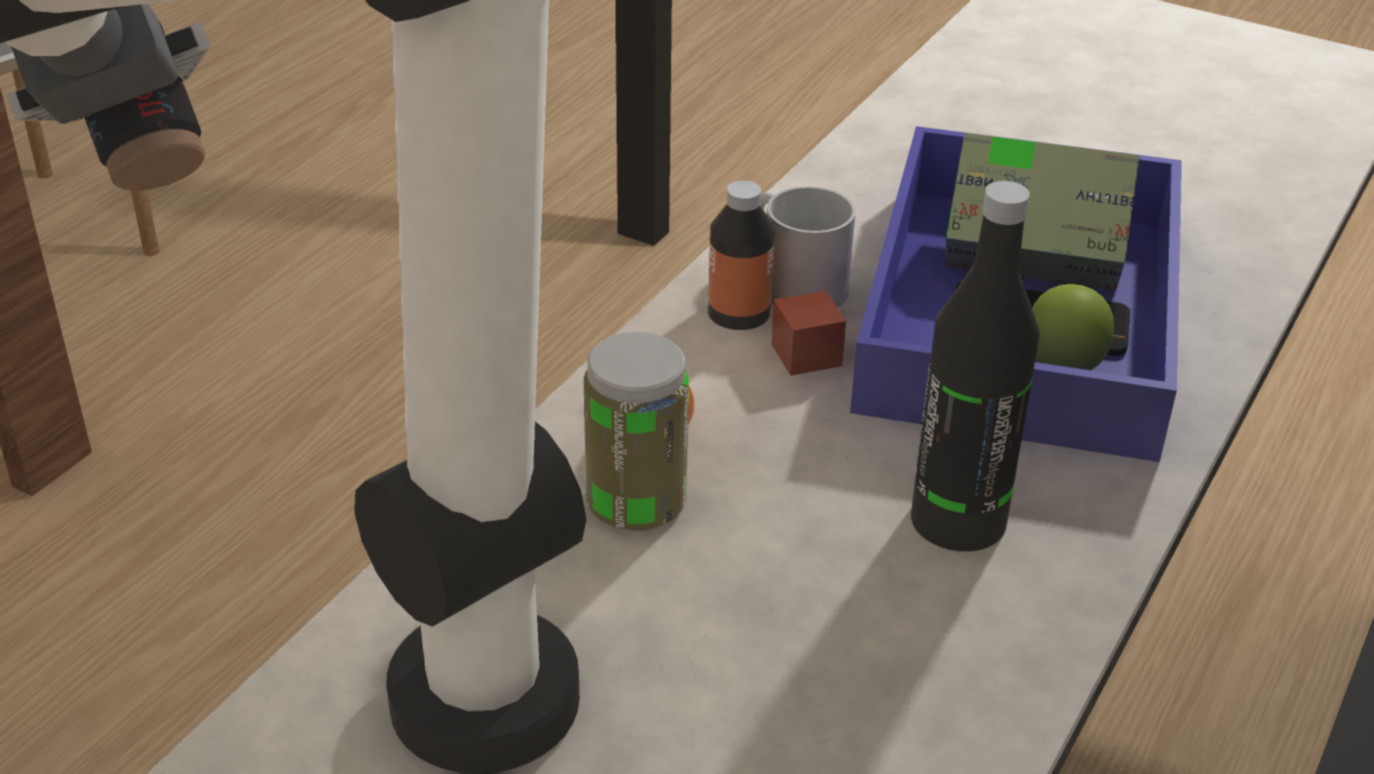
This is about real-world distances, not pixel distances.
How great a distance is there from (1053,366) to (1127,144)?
537 millimetres

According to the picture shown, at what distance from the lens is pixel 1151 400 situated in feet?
4.579

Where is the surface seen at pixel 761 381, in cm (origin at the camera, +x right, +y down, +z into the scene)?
(6.5, -0.5, 150.9)

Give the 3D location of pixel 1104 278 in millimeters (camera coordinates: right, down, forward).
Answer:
(389, -101, 1606)

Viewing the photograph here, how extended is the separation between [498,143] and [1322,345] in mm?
2398

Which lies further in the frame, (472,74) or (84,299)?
(84,299)

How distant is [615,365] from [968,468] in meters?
0.274

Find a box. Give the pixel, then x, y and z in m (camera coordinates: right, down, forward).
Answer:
[1059, 207], at (0.345, -0.166, 1.595)

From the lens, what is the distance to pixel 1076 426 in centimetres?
142.9

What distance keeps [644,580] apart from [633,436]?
112 mm

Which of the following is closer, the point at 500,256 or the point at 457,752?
the point at 500,256

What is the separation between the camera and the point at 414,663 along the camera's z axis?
1190 mm

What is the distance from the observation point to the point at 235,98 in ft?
11.787

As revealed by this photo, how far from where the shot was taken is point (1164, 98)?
1938 mm

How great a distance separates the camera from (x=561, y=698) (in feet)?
3.826

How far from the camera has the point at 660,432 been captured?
1292 millimetres

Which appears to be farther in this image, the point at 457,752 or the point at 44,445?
the point at 44,445

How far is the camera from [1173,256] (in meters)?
1.541
